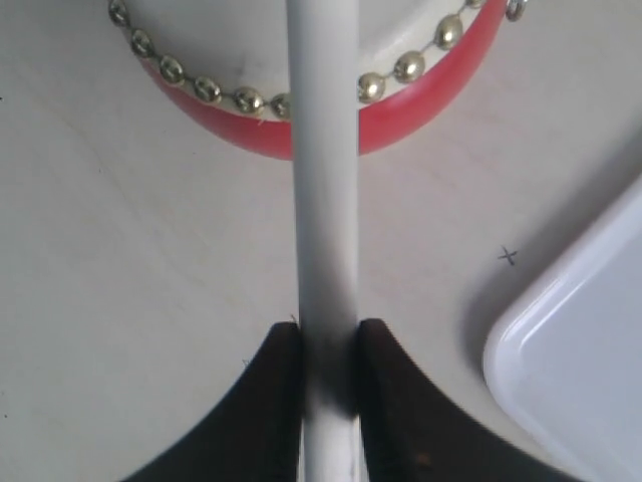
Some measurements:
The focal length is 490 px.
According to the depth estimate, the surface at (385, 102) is 15 cm from the camera.
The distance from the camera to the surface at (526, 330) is 23 cm.
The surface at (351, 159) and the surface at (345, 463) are 7 cm apart.
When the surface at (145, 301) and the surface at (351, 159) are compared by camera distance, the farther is the surface at (145, 301).
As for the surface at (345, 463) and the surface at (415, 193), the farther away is the surface at (415, 193).
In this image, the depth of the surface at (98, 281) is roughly 26 cm.
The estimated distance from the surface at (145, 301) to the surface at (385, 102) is 17 cm.
